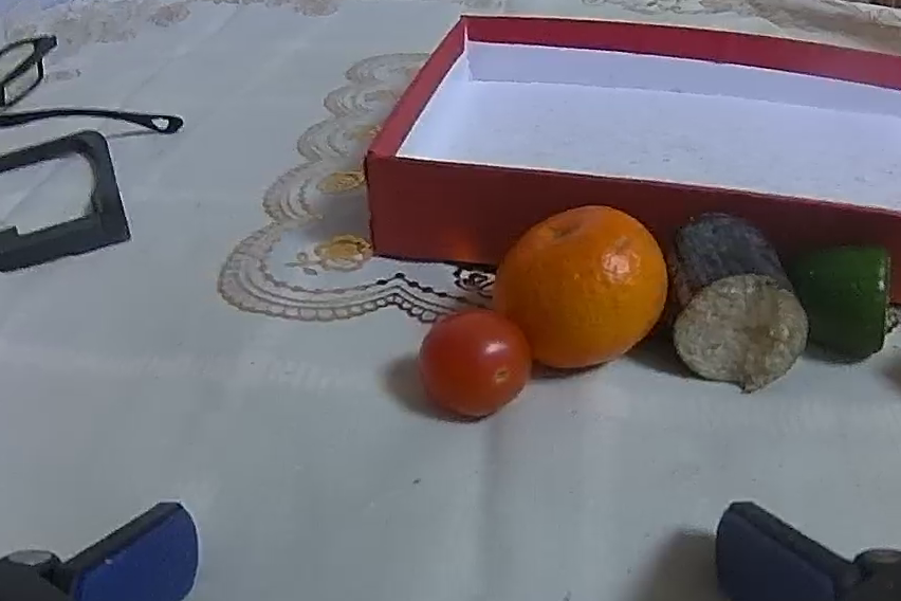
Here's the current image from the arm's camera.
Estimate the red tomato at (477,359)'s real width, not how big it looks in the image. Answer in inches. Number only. 1.0
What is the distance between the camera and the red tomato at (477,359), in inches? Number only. 7.1
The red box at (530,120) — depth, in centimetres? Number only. 34.3
